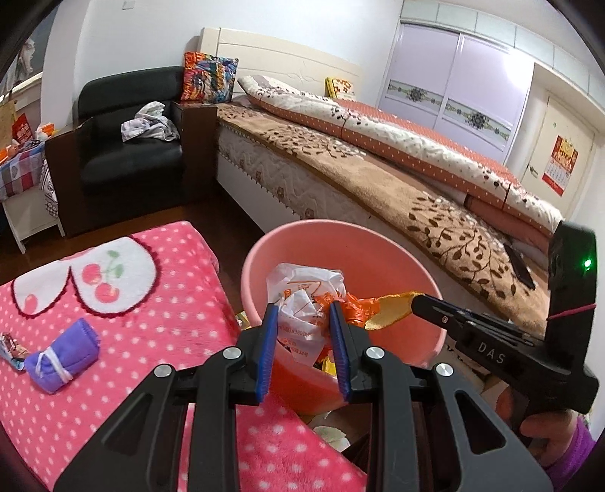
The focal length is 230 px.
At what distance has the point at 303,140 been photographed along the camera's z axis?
0.732m

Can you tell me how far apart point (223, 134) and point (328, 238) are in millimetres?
986

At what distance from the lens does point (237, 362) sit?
0.243ft

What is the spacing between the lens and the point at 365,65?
6.485 feet

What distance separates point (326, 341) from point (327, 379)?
4.8 cm

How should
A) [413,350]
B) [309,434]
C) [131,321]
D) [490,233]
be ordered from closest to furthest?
[309,434], [131,321], [413,350], [490,233]

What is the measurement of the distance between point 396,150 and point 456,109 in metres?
2.187

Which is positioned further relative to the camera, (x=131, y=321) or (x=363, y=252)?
(x=363, y=252)

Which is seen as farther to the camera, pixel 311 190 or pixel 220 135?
pixel 220 135

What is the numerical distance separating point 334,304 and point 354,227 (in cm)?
20.9

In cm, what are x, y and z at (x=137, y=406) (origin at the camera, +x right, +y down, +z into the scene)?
(-5.2, 4.9, 4.6)

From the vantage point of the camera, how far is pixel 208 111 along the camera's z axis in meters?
0.907

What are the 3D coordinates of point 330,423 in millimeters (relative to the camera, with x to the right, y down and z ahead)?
(72, 466, 496)

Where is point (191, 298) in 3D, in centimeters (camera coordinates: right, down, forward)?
(-10.8, 4.7, 20.4)

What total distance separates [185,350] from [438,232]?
18.80 inches

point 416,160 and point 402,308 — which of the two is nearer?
point 402,308

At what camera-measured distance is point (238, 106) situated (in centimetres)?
117.5

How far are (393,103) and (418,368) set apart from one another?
10.495 ft

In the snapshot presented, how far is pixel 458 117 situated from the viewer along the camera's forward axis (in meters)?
1.835

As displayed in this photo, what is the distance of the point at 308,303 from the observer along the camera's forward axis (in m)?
0.124

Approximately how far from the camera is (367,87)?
2227 millimetres

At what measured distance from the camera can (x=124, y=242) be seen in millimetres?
225

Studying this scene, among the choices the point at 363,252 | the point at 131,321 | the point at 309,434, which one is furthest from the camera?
the point at 363,252
